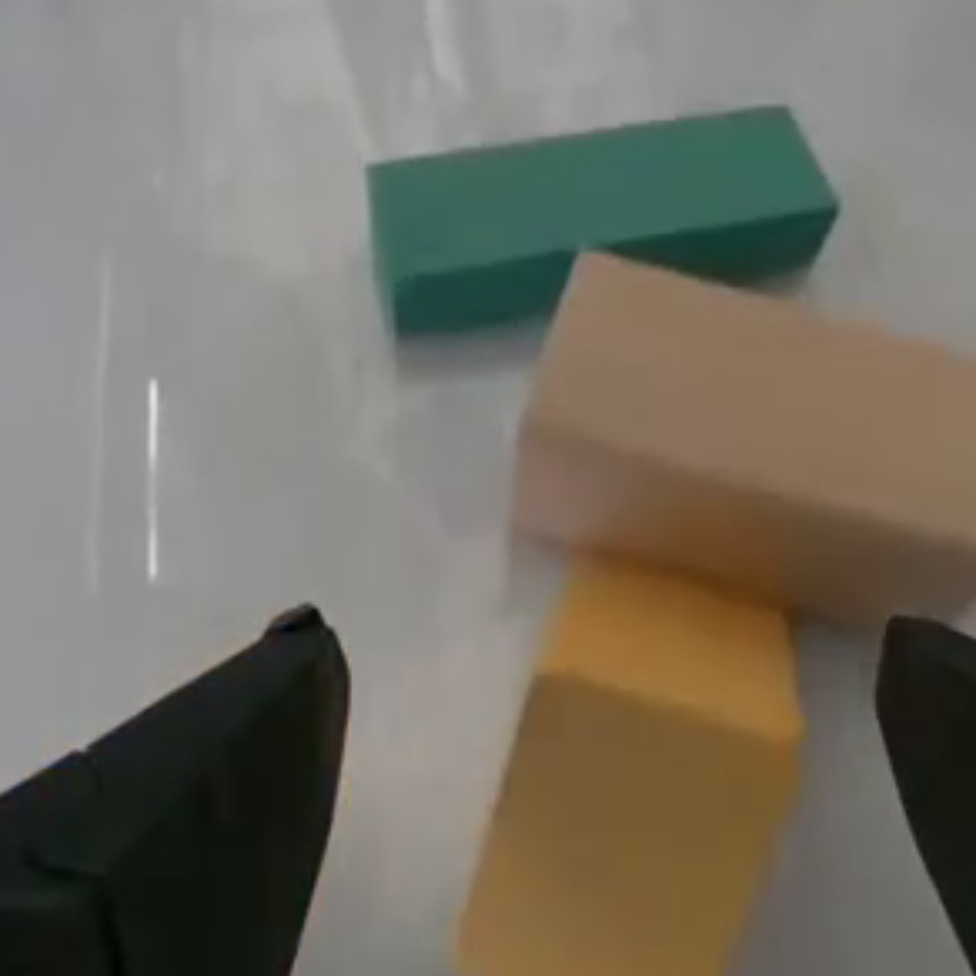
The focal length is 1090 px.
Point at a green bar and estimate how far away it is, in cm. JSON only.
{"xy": [593, 212], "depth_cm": 16.6}
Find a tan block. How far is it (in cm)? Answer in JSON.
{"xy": [783, 479], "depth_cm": 12.7}
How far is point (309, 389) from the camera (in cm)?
16.7
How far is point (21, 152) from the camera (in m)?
0.19
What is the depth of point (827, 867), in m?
0.14
